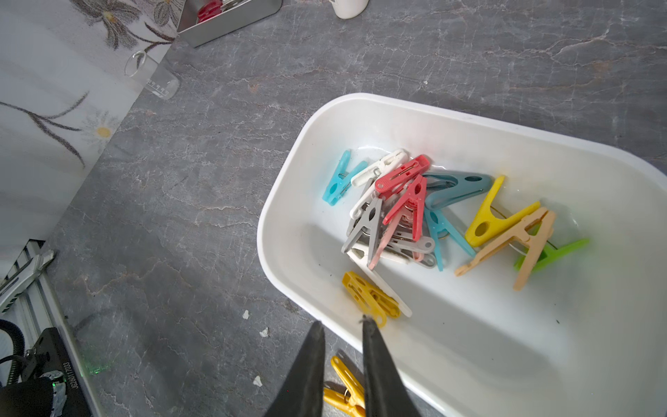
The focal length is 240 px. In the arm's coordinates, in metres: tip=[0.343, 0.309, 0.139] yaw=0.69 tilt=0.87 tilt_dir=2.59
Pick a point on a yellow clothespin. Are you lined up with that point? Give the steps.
Yellow clothespin: at (370, 296)
Going straight down, the gripper lands at: (387, 314)
Error right in the picture ≈ -0.012 m
Error up in the picture ≈ 0.012 m
Picture right, in the arm's axes = (cos(yaw), sin(yaw)) = (cos(0.69), sin(0.69)) = (0.771, 0.637)
Picture up, in the arm's axes = (-sin(yaw), cos(yaw)) = (-0.637, 0.771)
Move = error right × picture right + error up × picture up = -0.012 × (0.771, 0.637) + 0.012 × (-0.637, 0.771) = (-0.017, 0.002) m
New position = tip + move = (0.343, 0.309) + (-0.017, 0.002) = (0.326, 0.311) m
Distance to move = √((-0.017)² + 0.002²) = 0.017 m
Lined up (within 0.02 m)? 0.017 < 0.02, so yes
